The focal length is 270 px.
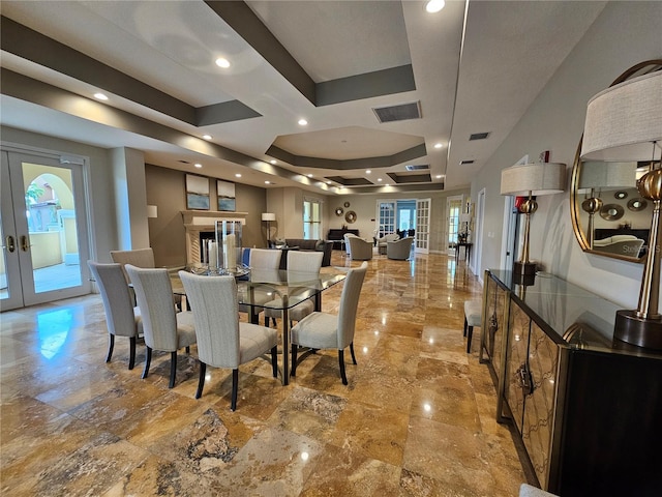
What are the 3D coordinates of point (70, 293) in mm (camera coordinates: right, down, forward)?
(-4385, 758, 4633)

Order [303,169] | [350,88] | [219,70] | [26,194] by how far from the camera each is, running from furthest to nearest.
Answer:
[303,169]
[26,194]
[350,88]
[219,70]

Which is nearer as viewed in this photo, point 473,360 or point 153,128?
point 473,360

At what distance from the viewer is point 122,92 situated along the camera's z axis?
321 cm

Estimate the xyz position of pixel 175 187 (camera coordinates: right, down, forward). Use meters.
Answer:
(-3.70, -1.44, 6.54)

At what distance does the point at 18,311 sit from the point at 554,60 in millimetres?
6869

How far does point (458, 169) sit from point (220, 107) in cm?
517

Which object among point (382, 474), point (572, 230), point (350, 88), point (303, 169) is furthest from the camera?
point (303, 169)

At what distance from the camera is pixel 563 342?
962 millimetres

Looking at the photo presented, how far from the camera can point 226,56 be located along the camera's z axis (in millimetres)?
2354

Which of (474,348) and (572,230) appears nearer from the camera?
(572,230)

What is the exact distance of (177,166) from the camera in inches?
240

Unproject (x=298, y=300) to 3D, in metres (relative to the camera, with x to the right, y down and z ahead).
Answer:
(-0.26, 0.42, 2.20)

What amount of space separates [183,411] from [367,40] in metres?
3.43

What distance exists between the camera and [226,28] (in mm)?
2021

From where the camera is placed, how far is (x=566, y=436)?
0.95 meters

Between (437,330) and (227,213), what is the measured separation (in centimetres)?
646

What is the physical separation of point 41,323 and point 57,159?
256 cm

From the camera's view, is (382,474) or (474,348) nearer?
(382,474)

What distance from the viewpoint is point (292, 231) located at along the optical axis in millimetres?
9695

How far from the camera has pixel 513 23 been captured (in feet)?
5.66

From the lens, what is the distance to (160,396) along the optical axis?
208 cm

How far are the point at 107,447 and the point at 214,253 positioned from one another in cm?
186
